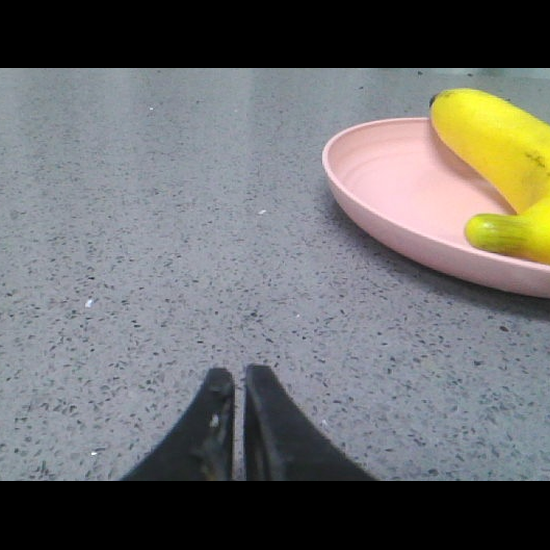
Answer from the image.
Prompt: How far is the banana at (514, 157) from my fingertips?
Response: 0.248 m.

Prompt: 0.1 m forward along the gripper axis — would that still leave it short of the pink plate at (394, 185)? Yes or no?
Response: Yes.

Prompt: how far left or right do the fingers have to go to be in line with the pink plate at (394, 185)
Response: 0.103 m right.

